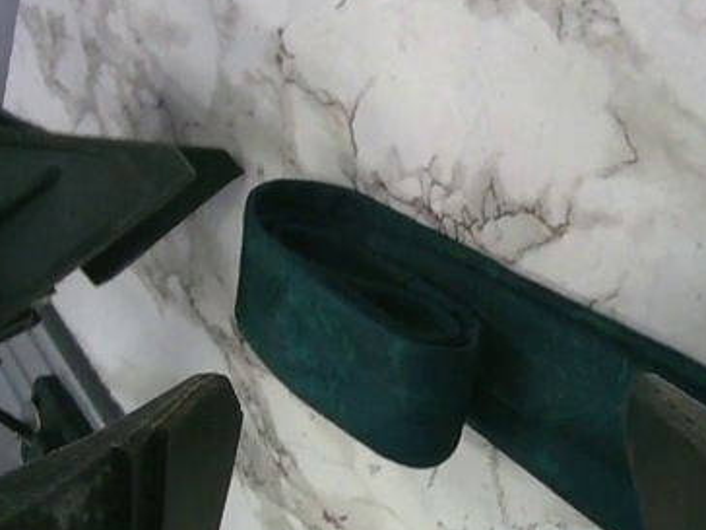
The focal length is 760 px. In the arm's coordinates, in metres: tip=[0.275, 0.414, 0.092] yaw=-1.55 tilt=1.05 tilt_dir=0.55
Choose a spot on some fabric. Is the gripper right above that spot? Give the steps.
Fabric: pixel (392, 327)
Where the gripper would land: (603, 362)
Error right in the image ~ -0.041 m
Error up in the image ~ 0.011 m
Image right, in the arm's axes = (cos(yaw), sin(yaw)) = (cos(-1.55), sin(-1.55)) = (0.021, -1.000)
Image up, in the arm's axes = (-sin(yaw), cos(yaw)) = (1.000, 0.021)
Move = error right * image right + error up * image up = -0.041 * (0.021, -1.000) + 0.011 * (1.000, 0.021) = (0.010, 0.041) m
New position = tip + move = (0.275, 0.414) + (0.010, 0.041) = (0.285, 0.455) m
Distance to move = sqrt(0.010**2 + 0.041**2) = 0.042 m
Lined up (within 0.02 m)? 0.042 >= 0.02, so no
